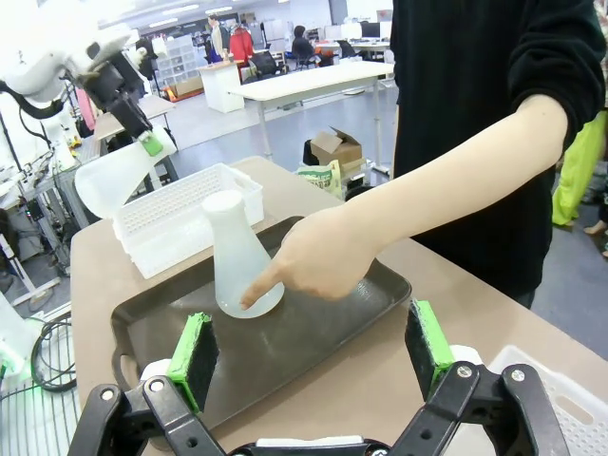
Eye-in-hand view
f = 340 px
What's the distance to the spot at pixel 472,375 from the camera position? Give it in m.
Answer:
0.088
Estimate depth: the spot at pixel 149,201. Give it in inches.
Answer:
28.3
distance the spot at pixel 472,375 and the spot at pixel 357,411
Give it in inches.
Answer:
11.8
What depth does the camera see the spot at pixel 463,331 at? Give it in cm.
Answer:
41.1
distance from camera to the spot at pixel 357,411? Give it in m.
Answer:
0.347
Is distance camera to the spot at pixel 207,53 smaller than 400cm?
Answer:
nope
